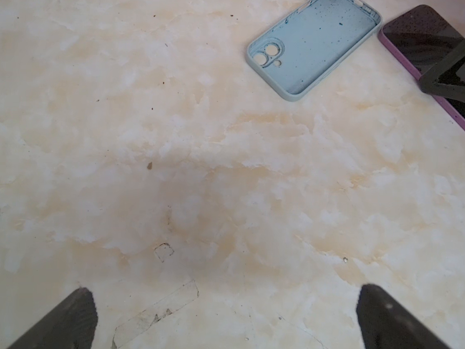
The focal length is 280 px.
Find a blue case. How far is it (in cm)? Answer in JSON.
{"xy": [315, 37], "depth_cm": 30.0}
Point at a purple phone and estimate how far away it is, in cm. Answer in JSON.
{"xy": [418, 36], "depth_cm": 29.4}
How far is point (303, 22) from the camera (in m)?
0.308
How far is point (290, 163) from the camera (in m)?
0.249
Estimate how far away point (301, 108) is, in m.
0.271
